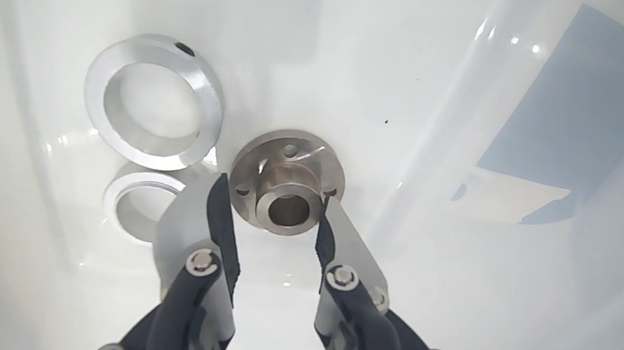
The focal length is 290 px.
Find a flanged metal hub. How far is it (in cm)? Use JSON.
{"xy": [282, 185], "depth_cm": 12.2}
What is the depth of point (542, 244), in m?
0.185
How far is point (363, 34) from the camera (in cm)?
10.6
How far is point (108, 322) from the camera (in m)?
0.212
